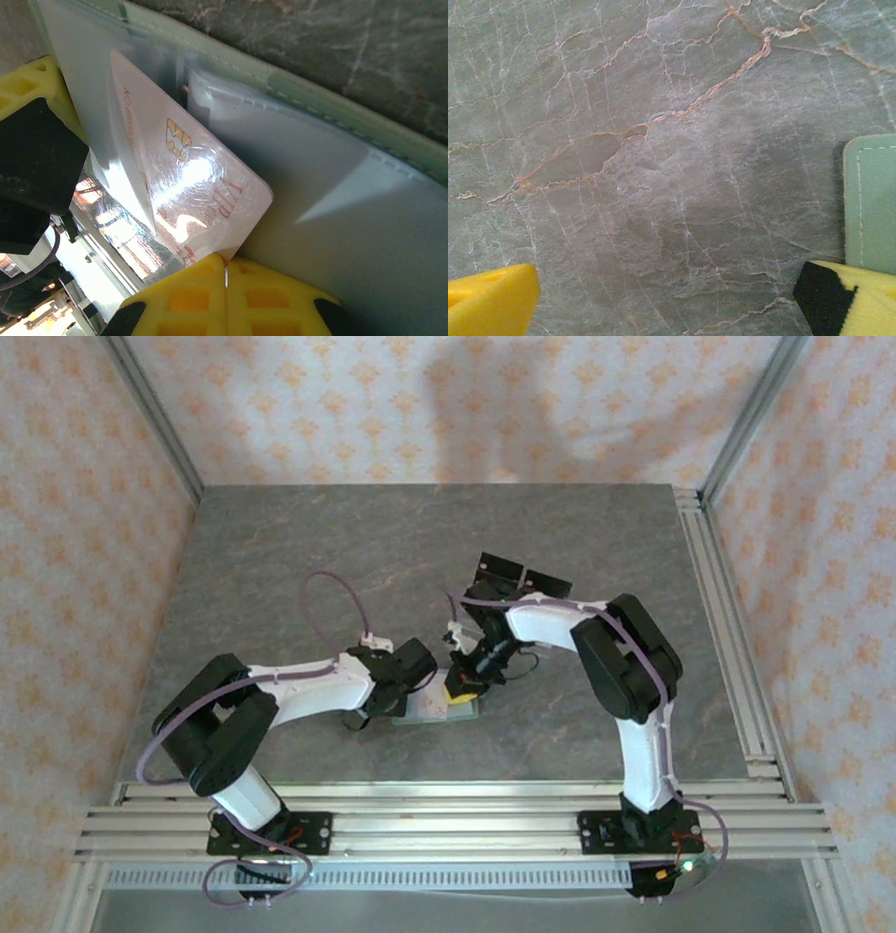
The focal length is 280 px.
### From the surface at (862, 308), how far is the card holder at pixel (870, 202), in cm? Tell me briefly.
My estimate is 3.2 cm.

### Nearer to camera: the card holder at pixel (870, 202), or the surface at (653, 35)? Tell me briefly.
The card holder at pixel (870, 202) is nearer the lens.

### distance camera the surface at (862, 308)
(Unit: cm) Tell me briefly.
Estimated at 6.8 cm.

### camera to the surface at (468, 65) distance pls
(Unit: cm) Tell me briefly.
14.5 cm or so.

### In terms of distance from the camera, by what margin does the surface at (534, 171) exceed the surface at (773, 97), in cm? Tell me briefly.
3.7 cm more distance.

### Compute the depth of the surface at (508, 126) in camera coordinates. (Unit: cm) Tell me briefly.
The depth is 13.6 cm.

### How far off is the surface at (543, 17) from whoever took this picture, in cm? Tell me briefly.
Estimated at 12.6 cm.

